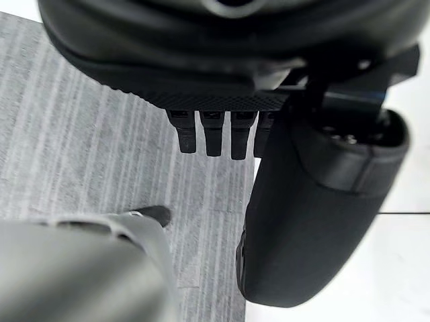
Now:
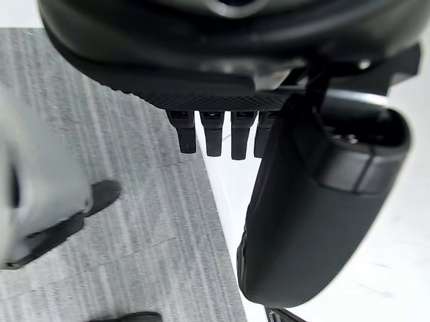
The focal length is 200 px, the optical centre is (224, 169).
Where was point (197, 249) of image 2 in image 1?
[214, 308]
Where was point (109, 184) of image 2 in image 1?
[163, 212]
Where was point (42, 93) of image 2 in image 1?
[142, 116]
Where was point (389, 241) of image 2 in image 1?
out of view
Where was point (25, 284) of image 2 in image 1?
hidden
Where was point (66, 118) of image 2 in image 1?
[153, 142]
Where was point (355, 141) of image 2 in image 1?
on the gripper
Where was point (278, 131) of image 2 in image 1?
on the gripper
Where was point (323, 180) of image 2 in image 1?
on the gripper
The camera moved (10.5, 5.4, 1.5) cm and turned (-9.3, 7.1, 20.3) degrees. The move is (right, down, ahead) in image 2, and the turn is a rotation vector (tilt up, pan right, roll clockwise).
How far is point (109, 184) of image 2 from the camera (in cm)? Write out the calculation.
In image 1: (163, 212)
Lens distortion: small
Corrected for the turn = (163, 212) rotated by (9.3, -7.1, -20.3) degrees = (151, 204)
Disparity in x = 151 - 109 = 42 px
Pixels from centre = 151 - 224 = -73 px
Depth = (focal length · move right - pixels from centre · move ahead) / disparity = (200 · 10.5 - (-73) · 1.5) / 42 = (2100 - (-109.5)) / 42 = 2209.5 / 42 = 52.6 cm
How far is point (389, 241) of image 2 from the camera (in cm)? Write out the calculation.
In image 1: out of view, so can't triangulate
Depth by eye ≈ 23.9 cm
